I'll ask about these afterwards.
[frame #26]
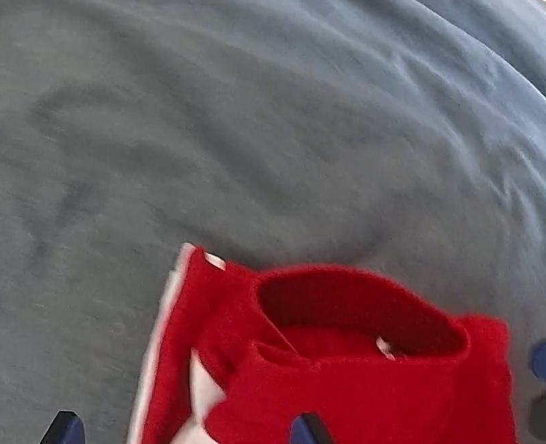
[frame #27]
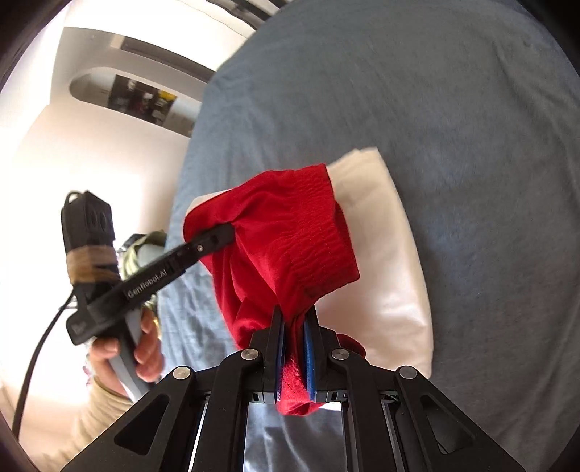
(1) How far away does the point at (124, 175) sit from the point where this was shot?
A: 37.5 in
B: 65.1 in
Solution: B: 65.1 in
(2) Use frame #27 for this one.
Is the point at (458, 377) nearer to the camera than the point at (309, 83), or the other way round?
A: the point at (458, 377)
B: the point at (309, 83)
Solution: A: the point at (458, 377)
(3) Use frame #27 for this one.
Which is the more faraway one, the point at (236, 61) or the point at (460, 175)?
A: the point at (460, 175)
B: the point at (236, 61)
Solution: B: the point at (236, 61)
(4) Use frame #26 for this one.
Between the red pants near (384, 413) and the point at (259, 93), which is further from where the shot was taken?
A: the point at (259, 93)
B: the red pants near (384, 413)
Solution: A: the point at (259, 93)
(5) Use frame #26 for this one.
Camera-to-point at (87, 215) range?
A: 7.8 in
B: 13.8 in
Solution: A: 7.8 in
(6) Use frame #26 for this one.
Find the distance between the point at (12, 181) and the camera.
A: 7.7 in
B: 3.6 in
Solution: A: 7.7 in
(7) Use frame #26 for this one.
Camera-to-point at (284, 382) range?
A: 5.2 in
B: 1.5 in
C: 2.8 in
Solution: A: 5.2 in
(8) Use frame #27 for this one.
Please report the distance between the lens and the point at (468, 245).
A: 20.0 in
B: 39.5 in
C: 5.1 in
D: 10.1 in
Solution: C: 5.1 in
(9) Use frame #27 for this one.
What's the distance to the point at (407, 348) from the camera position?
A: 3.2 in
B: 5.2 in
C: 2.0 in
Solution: B: 5.2 in
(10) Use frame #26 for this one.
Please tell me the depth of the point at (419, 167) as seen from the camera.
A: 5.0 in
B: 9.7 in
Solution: B: 9.7 in
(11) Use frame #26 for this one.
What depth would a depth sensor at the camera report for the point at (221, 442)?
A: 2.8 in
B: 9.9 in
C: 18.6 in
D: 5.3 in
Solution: D: 5.3 in
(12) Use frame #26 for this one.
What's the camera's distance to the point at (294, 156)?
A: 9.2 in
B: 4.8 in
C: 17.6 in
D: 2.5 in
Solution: A: 9.2 in
